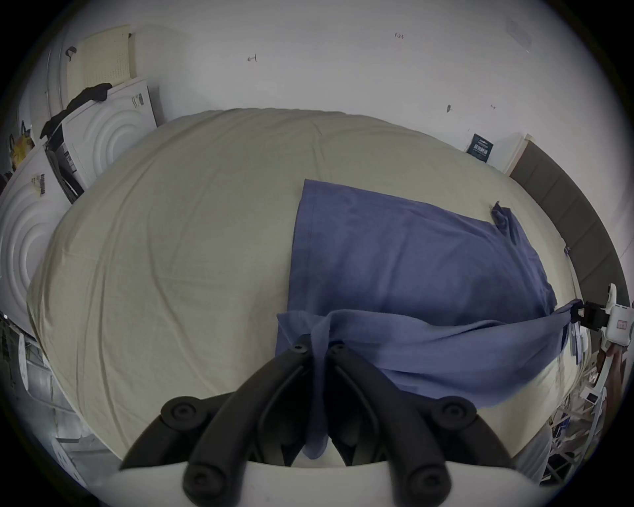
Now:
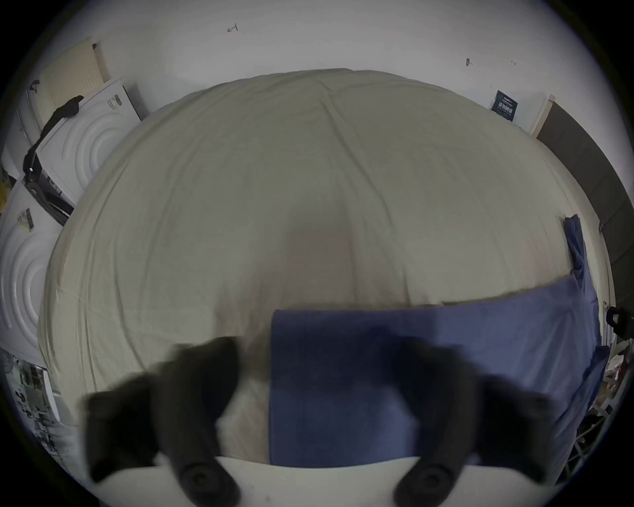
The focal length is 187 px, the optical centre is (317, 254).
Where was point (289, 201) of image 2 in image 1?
[295, 225]
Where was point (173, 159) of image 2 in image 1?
[218, 187]
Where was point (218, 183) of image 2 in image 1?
[256, 211]
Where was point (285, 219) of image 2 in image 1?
[293, 234]
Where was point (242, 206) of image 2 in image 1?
[271, 225]
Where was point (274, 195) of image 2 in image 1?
[288, 222]
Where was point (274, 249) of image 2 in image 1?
[288, 246]
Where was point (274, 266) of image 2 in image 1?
[288, 254]
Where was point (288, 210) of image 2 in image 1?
[295, 230]
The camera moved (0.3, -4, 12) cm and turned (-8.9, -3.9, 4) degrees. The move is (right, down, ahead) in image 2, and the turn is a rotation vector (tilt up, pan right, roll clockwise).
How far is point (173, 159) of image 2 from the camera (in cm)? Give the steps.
Same point in image 1: (218, 187)
Lens distortion: too large to triangulate
Depth ≈ 15.4 cm
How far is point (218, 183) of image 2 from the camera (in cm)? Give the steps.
Same point in image 1: (256, 211)
Lens distortion: too large to triangulate
Depth ≈ 13.0 cm
